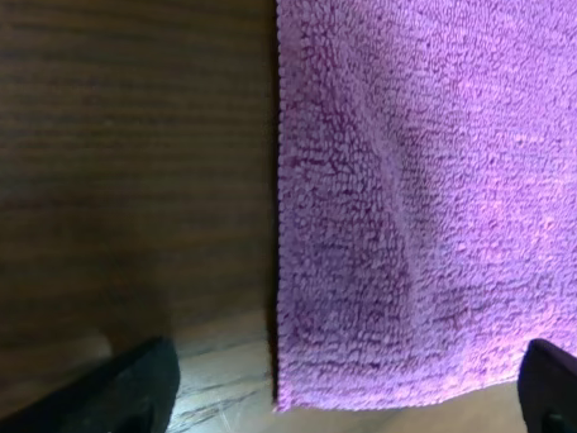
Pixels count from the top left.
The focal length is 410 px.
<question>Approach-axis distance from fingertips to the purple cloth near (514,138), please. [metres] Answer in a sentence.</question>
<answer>Looking down the gripper's axis, the fingertips are behind the purple cloth near (514,138) by 0.073 metres.</answer>
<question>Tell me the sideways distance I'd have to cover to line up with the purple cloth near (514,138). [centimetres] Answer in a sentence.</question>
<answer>The off-center distance of the purple cloth near (514,138) from the gripper centerline is 6.2 centimetres to the right.</answer>
